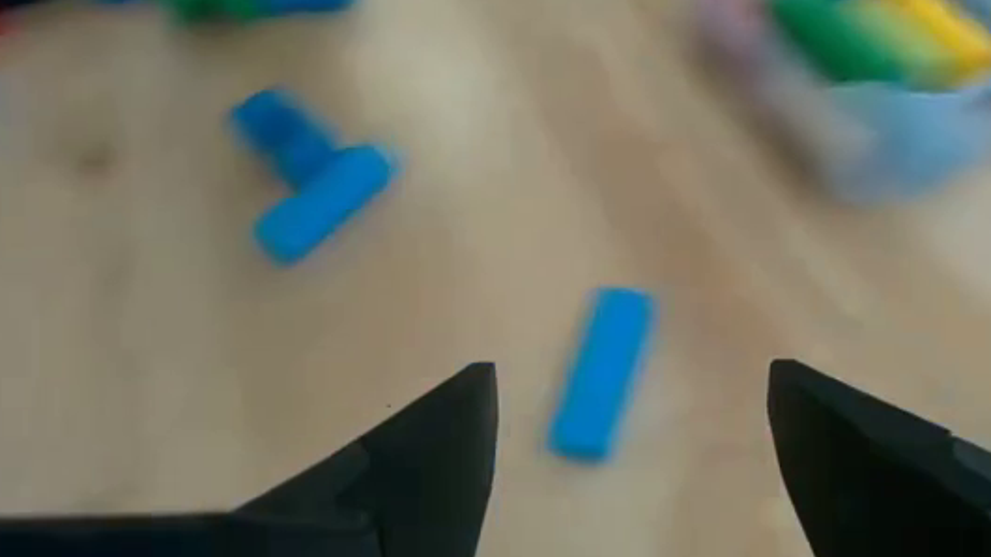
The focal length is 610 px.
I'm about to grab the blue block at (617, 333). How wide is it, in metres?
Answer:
0.026 m
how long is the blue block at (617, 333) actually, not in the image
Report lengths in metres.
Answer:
0.078 m
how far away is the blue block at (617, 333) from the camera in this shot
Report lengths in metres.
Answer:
0.266 m
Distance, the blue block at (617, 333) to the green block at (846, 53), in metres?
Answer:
0.175 m
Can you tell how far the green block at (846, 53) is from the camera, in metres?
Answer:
0.290 m
